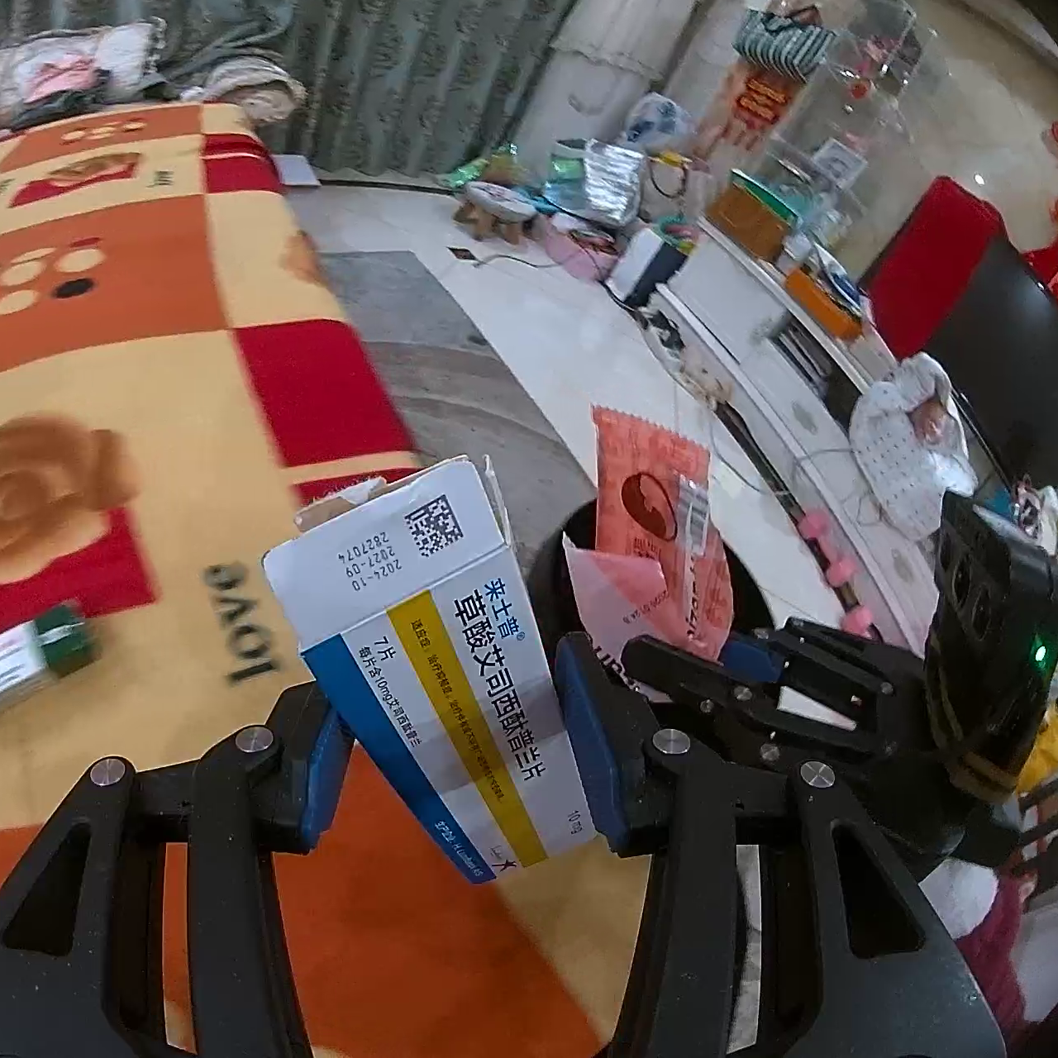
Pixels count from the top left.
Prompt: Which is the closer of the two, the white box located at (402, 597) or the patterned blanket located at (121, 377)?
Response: When the white box located at (402, 597) and the patterned blanket located at (121, 377) are compared by distance to the camera, the closer is the white box.

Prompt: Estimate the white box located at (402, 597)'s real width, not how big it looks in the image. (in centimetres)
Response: To grasp the white box located at (402, 597), the gripper must open about 4.0 cm.

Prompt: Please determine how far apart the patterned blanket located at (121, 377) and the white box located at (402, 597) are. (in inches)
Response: The distance separating the patterned blanket located at (121, 377) and the white box located at (402, 597) is roughly 10.7 in.

